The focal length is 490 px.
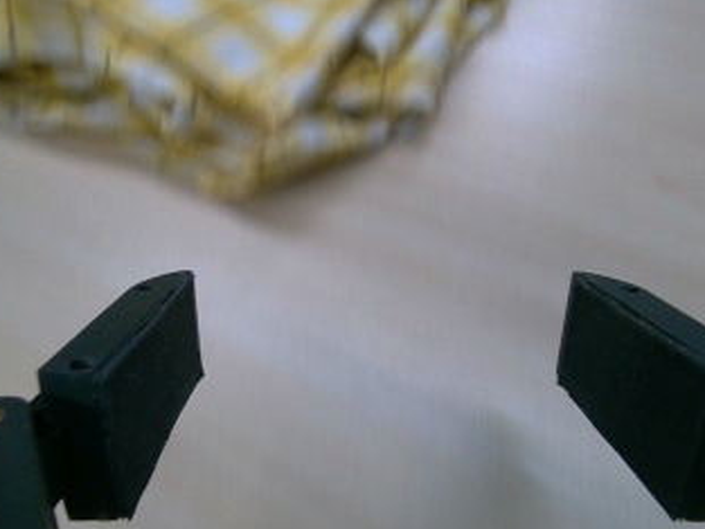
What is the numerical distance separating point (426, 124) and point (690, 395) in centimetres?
14.4

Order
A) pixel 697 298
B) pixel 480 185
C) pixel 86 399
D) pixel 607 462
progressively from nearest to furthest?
1. pixel 86 399
2. pixel 607 462
3. pixel 697 298
4. pixel 480 185

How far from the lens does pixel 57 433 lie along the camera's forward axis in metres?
0.06

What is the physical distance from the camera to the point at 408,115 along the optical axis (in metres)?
0.18

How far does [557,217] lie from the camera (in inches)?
6.49

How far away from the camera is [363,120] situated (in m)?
0.18

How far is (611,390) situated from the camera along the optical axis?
83 millimetres

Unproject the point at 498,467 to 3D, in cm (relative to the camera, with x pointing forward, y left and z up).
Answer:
(12.6, -3.7, -5.2)

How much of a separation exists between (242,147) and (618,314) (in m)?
0.13

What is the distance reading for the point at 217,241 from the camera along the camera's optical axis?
16.8 centimetres

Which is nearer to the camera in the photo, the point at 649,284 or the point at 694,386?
the point at 694,386

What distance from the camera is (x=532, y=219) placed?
0.17 m

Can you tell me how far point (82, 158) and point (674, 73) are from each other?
23.9cm

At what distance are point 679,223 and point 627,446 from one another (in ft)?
0.36

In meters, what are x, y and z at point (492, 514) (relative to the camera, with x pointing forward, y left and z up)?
(0.121, -0.034, -0.061)

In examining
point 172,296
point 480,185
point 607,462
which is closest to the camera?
point 172,296

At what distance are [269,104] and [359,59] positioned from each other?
4.1 cm

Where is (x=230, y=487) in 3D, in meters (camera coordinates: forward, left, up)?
(0.127, 0.032, -0.059)

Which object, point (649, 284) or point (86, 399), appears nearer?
point (86, 399)

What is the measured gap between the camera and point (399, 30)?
178 mm

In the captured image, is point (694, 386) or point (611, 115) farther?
point (611, 115)

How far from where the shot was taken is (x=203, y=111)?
16.1 cm

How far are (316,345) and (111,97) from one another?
0.13 m
